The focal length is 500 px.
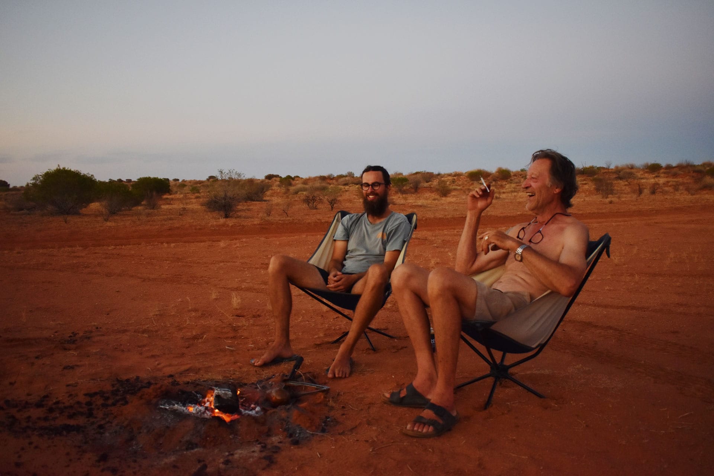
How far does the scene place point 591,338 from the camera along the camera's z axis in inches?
170

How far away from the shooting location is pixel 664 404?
304 centimetres

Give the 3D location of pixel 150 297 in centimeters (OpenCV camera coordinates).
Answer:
(-241, 69, 589)

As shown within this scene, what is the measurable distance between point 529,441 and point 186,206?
1884 centimetres

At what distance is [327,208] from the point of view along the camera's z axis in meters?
18.8

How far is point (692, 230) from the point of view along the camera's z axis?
34.8ft

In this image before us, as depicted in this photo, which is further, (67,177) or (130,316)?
(67,177)

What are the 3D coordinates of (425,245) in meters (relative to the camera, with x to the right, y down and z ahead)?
(1.29, 0.14, 9.55)

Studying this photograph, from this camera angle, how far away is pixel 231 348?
418cm

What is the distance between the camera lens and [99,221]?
591 inches

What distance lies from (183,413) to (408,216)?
7.60 ft

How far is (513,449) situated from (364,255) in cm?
196

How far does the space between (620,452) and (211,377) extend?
252cm

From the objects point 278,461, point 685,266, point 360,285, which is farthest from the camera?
point 685,266

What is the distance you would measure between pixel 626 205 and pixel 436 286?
17070 mm

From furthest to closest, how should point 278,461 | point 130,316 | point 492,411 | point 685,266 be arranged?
point 685,266
point 130,316
point 492,411
point 278,461

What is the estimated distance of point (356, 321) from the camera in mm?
3512

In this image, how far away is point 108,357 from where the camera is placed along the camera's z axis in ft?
12.6

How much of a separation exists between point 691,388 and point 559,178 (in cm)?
163

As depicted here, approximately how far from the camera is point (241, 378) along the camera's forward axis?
3504mm

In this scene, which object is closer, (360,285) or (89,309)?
(360,285)

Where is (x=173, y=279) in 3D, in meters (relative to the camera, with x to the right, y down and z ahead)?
(-2.52, 0.57, 6.93)

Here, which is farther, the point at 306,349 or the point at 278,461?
the point at 306,349
